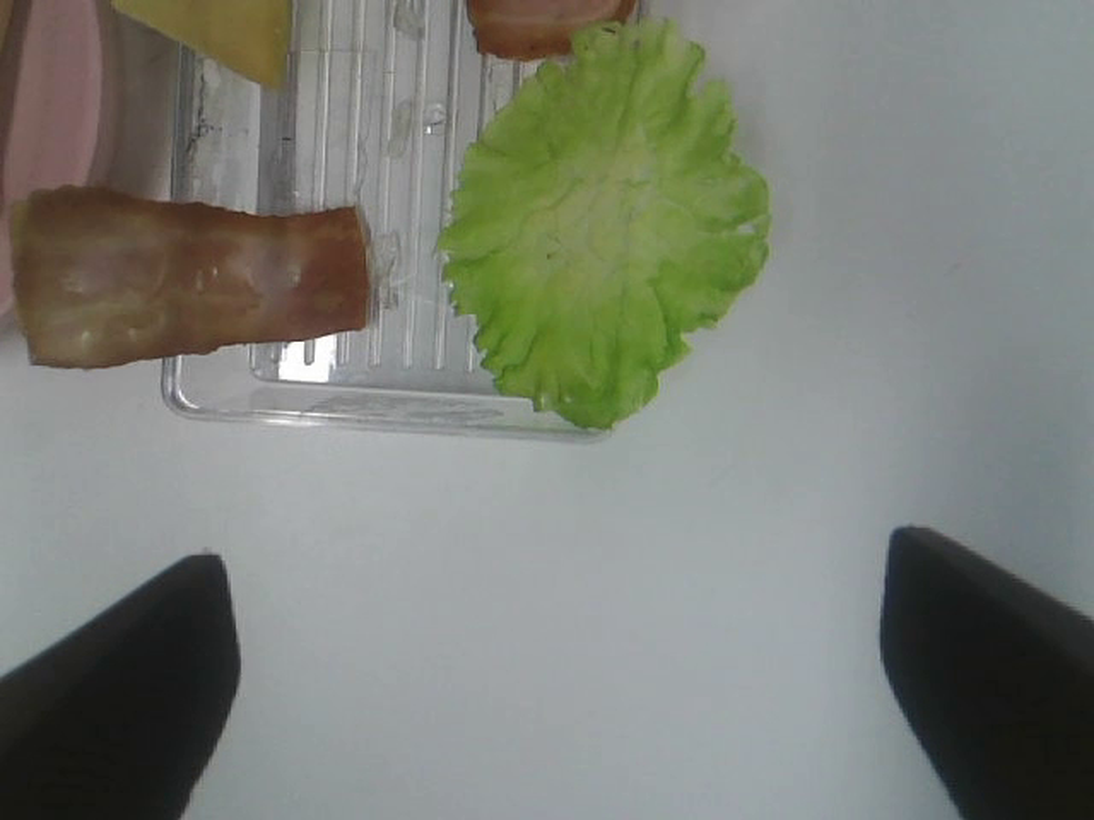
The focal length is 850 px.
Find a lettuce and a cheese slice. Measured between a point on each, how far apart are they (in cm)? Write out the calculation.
Lettuce: at (605, 234), depth ≈ 24.6 cm
Cheese slice: at (245, 35), depth ≈ 26.6 cm
Difference in the image plane ≈ 12.8 cm
Depth difference = 26.6 - 24.6 = 2.0 cm
Distance = sqrt(difference in the image plane^2 + depth difference^2) = sqrt(12.8^2 + 2.0^2) = 13.0 cm
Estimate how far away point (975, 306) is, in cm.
29.5
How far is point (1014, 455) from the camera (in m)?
0.298
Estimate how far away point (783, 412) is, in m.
0.298
